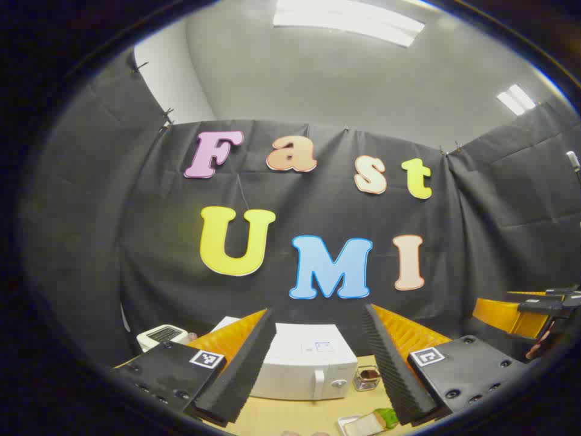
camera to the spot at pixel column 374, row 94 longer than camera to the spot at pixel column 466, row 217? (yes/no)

Yes.

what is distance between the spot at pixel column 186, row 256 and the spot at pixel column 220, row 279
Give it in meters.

0.202 m.

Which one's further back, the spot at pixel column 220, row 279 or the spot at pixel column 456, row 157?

The spot at pixel column 456, row 157.

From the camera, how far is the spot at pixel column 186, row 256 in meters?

0.787 m.

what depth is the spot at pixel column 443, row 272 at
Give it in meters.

0.742 m.

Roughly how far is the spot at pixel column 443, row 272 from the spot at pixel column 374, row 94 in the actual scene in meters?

2.093 m.

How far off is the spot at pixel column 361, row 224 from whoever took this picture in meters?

0.855 m.

